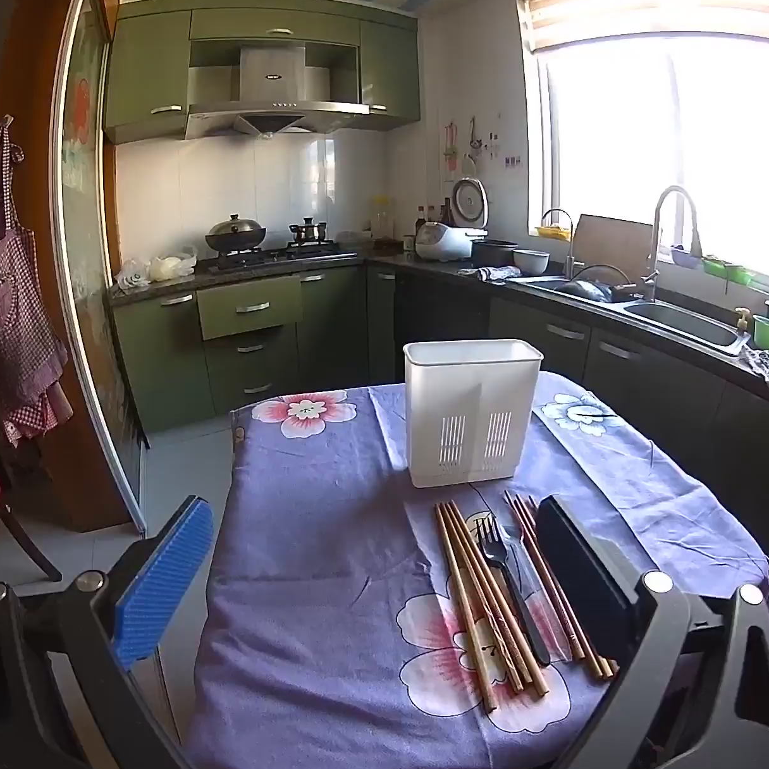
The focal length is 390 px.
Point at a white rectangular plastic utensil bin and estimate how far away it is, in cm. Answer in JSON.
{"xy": [470, 393], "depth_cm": 38.8}
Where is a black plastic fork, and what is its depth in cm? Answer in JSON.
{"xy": [491, 544], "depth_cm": 35.5}
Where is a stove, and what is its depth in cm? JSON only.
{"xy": [319, 247], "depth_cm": 207.0}
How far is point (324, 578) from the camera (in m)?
0.33
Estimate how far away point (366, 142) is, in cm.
221.4
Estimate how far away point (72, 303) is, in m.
0.88
